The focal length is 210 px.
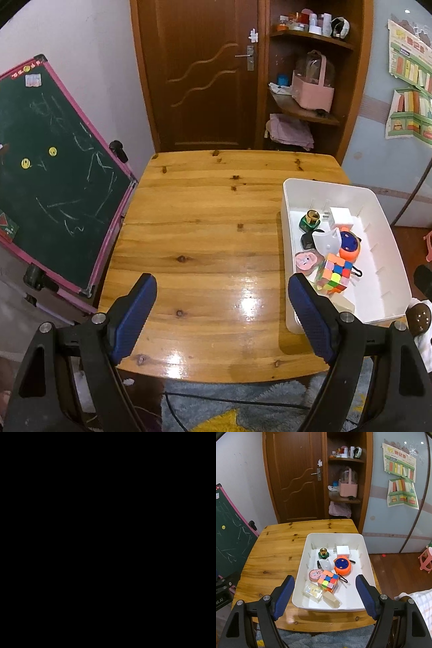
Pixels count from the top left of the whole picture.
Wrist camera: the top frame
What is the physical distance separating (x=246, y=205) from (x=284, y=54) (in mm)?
1192

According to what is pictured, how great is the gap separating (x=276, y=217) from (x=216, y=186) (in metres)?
0.182

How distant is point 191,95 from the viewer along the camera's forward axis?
51.34 inches

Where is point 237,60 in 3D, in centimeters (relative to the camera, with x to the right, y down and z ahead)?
(13.8, -103.8, 106.8)

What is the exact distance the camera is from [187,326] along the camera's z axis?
12.24 inches

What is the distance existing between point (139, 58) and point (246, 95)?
827 millimetres

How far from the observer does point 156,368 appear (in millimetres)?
258

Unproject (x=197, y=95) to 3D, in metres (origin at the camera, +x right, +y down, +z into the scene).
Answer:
(-0.140, -0.872, 1.300)

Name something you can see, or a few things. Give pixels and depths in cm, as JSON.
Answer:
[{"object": "brown door", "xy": [199, 75], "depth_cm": 117.8}, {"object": "wooden table", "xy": [199, 232], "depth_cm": 44.3}, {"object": "pink basket", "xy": [313, 89], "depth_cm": 77.5}, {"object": "green chalkboard", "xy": [47, 185], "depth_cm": 41.8}]

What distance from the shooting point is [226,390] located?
0.778 ft

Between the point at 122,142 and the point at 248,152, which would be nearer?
the point at 248,152

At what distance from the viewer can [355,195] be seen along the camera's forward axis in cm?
40.9

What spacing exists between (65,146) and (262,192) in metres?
0.610

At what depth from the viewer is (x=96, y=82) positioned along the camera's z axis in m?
0.749

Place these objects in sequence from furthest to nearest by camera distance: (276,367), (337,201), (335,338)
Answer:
(337,201) > (276,367) > (335,338)

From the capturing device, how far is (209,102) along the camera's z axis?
133.8 cm

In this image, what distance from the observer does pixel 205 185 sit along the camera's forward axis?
548mm

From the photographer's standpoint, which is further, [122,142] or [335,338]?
[122,142]
